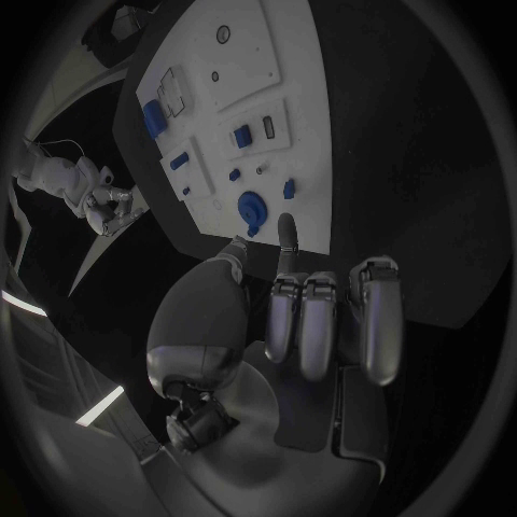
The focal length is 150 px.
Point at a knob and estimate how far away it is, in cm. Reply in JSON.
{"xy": [250, 206], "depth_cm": 25.5}
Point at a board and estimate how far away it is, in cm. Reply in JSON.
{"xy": [302, 109], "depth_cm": 13.4}
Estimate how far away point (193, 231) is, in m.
0.48
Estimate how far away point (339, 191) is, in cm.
17.9
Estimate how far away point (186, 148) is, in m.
0.23
